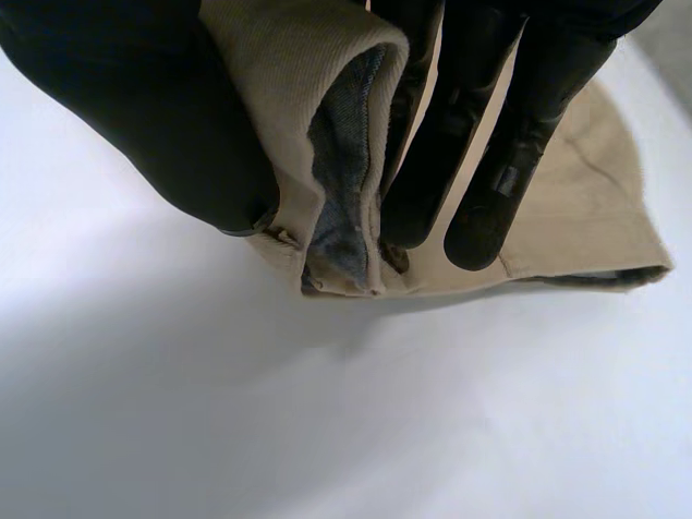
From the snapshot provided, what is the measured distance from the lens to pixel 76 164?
17.2 cm

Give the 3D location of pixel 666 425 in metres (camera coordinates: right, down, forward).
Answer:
(0.199, 0.103, 0.266)

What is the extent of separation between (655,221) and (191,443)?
0.40 meters

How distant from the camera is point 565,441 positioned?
225mm

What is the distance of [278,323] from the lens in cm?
18.3

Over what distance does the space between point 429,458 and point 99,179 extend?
0.18m

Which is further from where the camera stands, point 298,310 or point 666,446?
point 666,446

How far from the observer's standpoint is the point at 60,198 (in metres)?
0.16

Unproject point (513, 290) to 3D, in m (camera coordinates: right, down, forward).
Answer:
(0.099, 0.018, 0.254)

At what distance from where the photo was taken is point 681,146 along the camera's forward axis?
47.1 centimetres

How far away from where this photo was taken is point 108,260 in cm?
16.3

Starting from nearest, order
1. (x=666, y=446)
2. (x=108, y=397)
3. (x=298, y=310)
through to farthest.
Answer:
(x=108, y=397) → (x=298, y=310) → (x=666, y=446)

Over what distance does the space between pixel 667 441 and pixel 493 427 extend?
0.14 metres

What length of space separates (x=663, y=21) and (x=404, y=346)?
24.80 inches

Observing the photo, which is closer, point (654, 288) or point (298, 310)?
point (298, 310)

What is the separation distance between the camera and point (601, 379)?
256 mm

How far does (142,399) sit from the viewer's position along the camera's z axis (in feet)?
0.50

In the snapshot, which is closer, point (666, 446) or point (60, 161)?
point (60, 161)

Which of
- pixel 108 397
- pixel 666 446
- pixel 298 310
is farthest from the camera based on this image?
pixel 666 446

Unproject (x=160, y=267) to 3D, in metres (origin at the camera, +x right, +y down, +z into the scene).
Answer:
(-0.074, 0.003, 0.170)

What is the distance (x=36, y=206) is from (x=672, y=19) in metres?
0.72

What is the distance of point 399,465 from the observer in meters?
0.18
